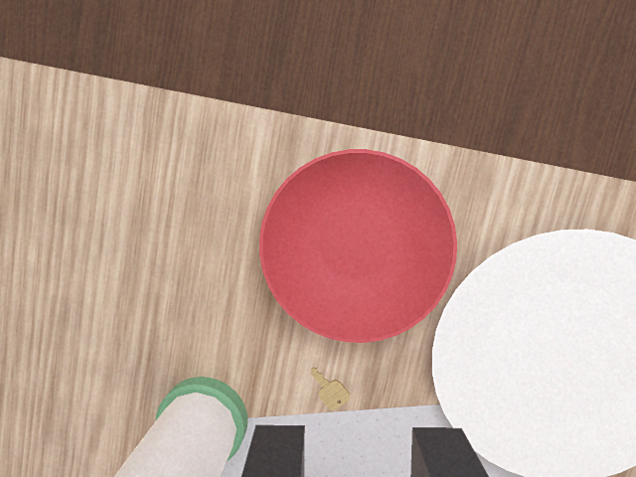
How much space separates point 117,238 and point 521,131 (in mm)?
846

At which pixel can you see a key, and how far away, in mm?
[331, 391], 474 mm

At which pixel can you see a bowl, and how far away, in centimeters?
(358, 245), 44.6 centimeters

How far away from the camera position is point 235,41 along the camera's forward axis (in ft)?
3.356

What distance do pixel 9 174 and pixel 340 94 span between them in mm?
698

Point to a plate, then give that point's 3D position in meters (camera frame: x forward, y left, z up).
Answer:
(545, 356), at (0.448, -0.211, -0.109)

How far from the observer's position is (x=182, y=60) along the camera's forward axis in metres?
1.040

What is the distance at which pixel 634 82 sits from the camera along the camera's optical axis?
96.8 cm

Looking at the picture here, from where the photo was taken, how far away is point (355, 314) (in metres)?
0.439

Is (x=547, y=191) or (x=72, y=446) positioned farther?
(x=72, y=446)

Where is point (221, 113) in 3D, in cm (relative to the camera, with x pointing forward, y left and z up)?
(44.0, 8.8, 11.4)

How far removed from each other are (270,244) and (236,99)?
70.8 cm

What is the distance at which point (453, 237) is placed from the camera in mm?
395

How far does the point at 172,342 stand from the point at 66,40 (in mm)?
882

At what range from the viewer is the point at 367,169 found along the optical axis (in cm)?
41.4

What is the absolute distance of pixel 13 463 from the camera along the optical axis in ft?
1.724

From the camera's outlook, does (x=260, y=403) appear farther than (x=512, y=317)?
Yes

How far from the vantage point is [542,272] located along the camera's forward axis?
430 mm

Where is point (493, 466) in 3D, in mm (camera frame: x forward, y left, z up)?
(476, -173, -225)
